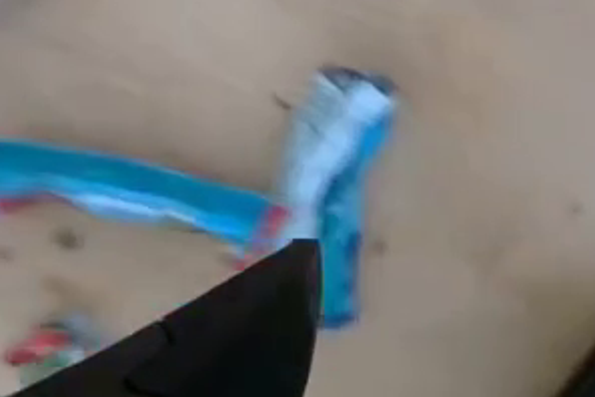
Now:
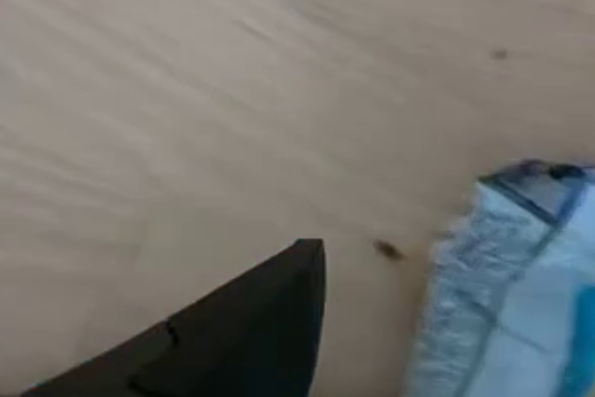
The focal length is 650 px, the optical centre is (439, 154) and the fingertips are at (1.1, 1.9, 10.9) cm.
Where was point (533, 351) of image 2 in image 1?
[336, 151]
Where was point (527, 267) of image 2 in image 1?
[339, 116]
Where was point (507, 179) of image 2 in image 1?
[331, 74]
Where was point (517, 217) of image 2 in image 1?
[335, 91]
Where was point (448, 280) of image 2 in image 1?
[302, 116]
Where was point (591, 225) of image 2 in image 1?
[365, 100]
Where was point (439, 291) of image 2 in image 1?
[297, 121]
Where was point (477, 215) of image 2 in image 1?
[319, 89]
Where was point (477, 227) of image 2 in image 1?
[317, 93]
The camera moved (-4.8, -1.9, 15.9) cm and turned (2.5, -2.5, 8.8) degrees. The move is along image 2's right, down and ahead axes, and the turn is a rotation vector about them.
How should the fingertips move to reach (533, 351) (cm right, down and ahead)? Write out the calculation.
Match in image 1: (336, 151)
Lens distortion: small
Without the rotation = (336, 151) rotated by (-2.5, 2.5, -8.8) degrees = (368, 193)
Parallax in x = 368 − 533 = -165 px
Pixels from centre = 368 − 439 = -71 px
Depth = (focal length × move right − pixels from centre × move ahead) ÷ parallax = (650 × (-4.8) − (-71) × 15.9) ÷ (-165) = (-3120 − (-1128.9)) ÷ (-165) = -1991.1 ÷ (-165) = 12.1 cm
Right of the camera = (x − centre x) × depth ÷ focal length = (533 − 439) × 12.1 ÷ 650 = 1.7 cm
Down from the camera = (y − centre y) × depth ÷ focal length = (351 − 154) × 12.1 ÷ 650 = 3.7 cm
From the fingertips = (right, down, depth) − fingertips = (1.7, 3.7, 12.1) − (1.1, 1.9, 10.9) = (0.6, 1.8, 1.2) cm
Between the fingers? no
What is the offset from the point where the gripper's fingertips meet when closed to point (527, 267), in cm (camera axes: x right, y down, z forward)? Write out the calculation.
Match in image 1: (339, 116)
Lens distortion: small
Without the rotation = (339, 116) rotated by (-2.5, 2.5, -8.8) degrees = (365, 158)
Parallax in x = 365 − 527 = -162 px
Pixels from centre = 365 − 439 = -74 px
Depth = (focal length × move right − pixels from centre × move ahead) ÷ parallax = (650 × (-4.8) − (-74) × 15.9) ÷ (-162) = (-3120 − (-1176.6)) ÷ (-162) = -1943.4 ÷ (-162) = 12.0 cm
Right of the camera = (x − centre x) × depth ÷ focal length = (527 − 439) × 12.0 ÷ 650 = 1.6 cm
Down from the camera = (y − centre y) × depth ÷ focal length = (267 − 154) × 12.0 ÷ 650 = 2.1 cm
From the fingertips = (right, down, depth) − fingertips = (1.6, 2.1, 12.0) − (1.1, 1.9, 10.9) = (0.5, 0.2, 1.1) cm
Between the fingers? maybe
